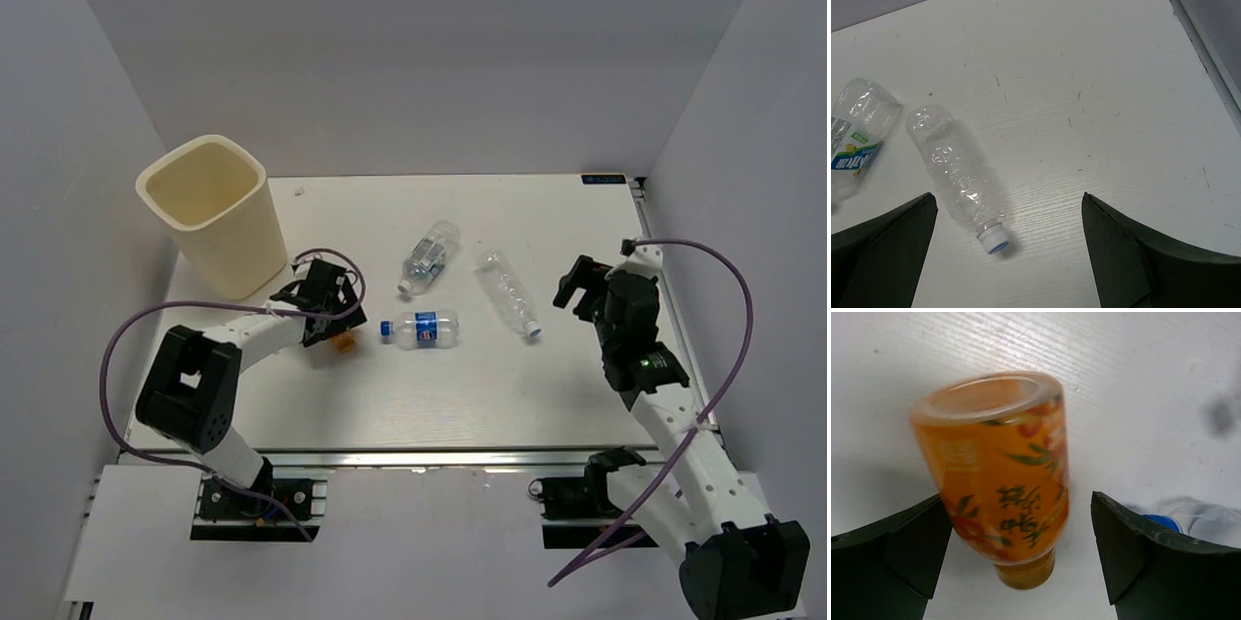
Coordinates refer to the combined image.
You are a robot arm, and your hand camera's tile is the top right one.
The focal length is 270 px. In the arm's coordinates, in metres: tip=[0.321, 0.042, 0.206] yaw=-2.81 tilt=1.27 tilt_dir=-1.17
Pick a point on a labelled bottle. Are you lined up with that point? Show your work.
Labelled bottle: at (847, 142)
Where the gripper would land, going straight down: (1050, 241)
Error right in the picture ≈ -0.267 m
Error up in the picture ≈ 0.130 m
Picture right, in the arm's axes = (cos(yaw), sin(yaw)) = (cos(-2.81), sin(-2.81)) = (-0.946, -0.326)
Picture up, in the arm's axes = (-sin(yaw), cos(yaw)) = (0.326, -0.946)
Move = error right * picture right + error up * picture up = -0.267 * (-0.946, -0.326) + 0.130 * (0.326, -0.946) = (0.295, -0.036) m
Target = tip + move = (0.321, 0.042) + (0.295, -0.036) = (0.616, 0.006) m
Distance to move = sqrt(0.295^2 + (-0.036)^2) = 0.297 m
Lined up (within 0.02 m)? 0.297 >= 0.02, so no
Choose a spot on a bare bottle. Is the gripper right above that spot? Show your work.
Bare bottle: at (958, 173)
Where the gripper would land, going straight down: (1050, 241)
Error right in the picture ≈ -0.119 m
Error up in the picture ≈ 0.090 m
Picture right, in the arm's axes = (cos(yaw), sin(yaw)) = (cos(-2.81), sin(-2.81)) = (-0.946, -0.326)
Picture up, in the arm's axes = (-sin(yaw), cos(yaw)) = (0.326, -0.946)
Move = error right * picture right + error up * picture up = -0.119 * (-0.946, -0.326) + 0.090 * (0.326, -0.946) = (0.142, -0.046) m
Target = tip + move = (0.321, 0.042) + (0.142, -0.046) = (0.463, -0.004) m
Distance to move = sqrt(0.142^2 + (-0.046)^2) = 0.149 m
Lined up (within 0.02 m)? 0.149 >= 0.02, so no
